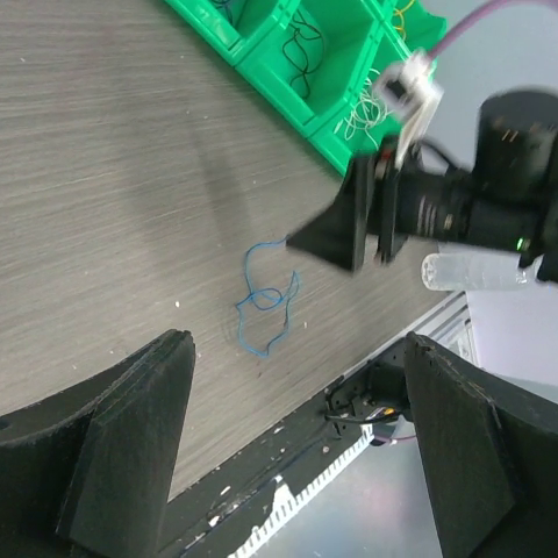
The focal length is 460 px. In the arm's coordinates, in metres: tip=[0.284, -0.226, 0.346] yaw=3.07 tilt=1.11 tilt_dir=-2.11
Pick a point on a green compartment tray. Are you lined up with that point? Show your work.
Green compartment tray: pixel (220, 26)
Where the gripper would land if it went straight down: (39, 315)
Offset right in the picture ≈ 0.141 m
Offset up in the picture ≈ 0.292 m
Picture right, in the arm's axes = (cos(yaw), sin(yaw)) = (cos(3.07), sin(3.07)) = (-0.997, 0.072)
Picture up, in the arm's axes = (-sin(yaw), cos(yaw)) = (-0.072, -0.997)
Move = offset right × picture right + offset up × picture up = 0.141 × (-0.997, 0.072) + 0.292 × (-0.072, -0.997) = (-0.162, -0.281) m
New position = tip + move = (0.284, -0.226) + (-0.162, -0.281) = (0.122, -0.507) m
Distance to move = √((-0.162)² + (-0.281)²) = 0.324 m
Lined up (within 0.02 m)? 0.324 ≥ 0.02, so no
